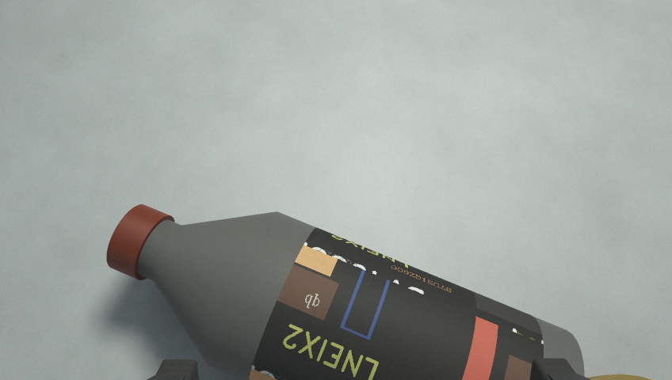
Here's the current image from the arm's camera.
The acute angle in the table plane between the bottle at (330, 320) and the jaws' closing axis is 22 degrees.
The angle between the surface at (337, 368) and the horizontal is 36 degrees.
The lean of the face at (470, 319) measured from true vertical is 66 degrees.
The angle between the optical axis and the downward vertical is 26 degrees.
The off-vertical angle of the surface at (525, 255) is 90 degrees.
